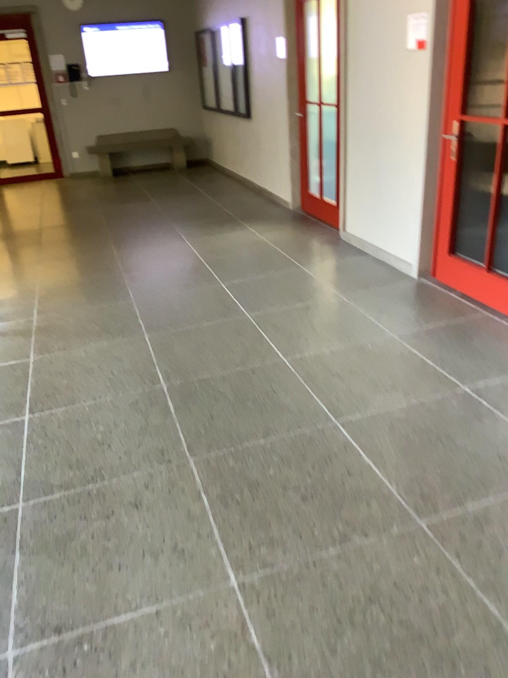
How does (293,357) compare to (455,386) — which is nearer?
(455,386)

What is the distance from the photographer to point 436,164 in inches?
148

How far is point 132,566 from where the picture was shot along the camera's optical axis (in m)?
1.89

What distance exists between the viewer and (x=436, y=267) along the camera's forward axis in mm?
3973

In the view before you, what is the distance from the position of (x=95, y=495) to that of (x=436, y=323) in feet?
7.30

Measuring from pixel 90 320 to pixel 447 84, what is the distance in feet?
9.19

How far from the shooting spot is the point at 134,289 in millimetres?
4348

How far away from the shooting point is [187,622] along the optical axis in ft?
5.52

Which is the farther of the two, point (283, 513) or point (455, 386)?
point (455, 386)

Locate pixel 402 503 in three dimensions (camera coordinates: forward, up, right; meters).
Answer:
(2.07, -0.63, 0.55)

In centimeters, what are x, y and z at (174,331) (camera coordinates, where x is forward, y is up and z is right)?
(359, 0, -50)

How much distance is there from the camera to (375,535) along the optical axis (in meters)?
1.94

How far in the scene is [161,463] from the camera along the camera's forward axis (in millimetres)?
2389

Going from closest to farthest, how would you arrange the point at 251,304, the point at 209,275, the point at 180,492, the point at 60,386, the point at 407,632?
the point at 407,632, the point at 180,492, the point at 60,386, the point at 251,304, the point at 209,275

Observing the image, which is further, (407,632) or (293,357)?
(293,357)

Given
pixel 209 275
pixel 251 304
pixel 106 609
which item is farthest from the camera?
pixel 209 275

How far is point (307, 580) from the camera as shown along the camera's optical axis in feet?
5.87

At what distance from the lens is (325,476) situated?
2232 millimetres

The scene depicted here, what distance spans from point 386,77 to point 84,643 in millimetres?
3926

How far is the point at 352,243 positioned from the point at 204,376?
2461 millimetres

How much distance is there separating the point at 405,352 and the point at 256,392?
0.89 meters

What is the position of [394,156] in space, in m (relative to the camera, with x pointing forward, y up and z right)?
(4.11, 1.29, 1.04)

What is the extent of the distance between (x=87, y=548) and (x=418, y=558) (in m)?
1.14
